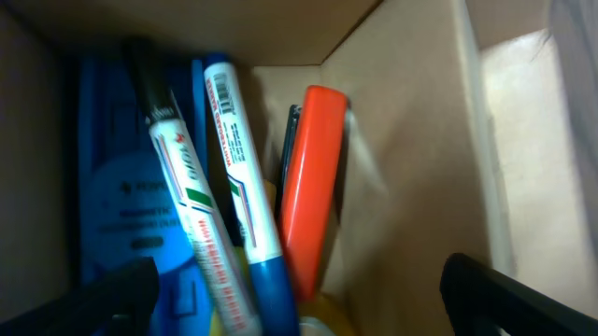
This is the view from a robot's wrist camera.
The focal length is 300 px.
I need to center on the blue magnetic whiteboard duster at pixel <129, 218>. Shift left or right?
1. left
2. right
1
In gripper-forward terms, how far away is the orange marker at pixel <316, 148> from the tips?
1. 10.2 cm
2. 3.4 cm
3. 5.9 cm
3
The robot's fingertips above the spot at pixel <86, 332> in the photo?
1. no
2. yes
2
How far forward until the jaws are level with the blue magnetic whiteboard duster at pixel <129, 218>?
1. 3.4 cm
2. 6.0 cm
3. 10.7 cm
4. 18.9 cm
1
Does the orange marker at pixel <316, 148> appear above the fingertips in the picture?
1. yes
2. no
1
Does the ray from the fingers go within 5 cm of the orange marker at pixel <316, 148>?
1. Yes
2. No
1
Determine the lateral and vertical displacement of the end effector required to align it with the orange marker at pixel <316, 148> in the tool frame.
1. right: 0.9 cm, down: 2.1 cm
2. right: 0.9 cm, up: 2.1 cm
2
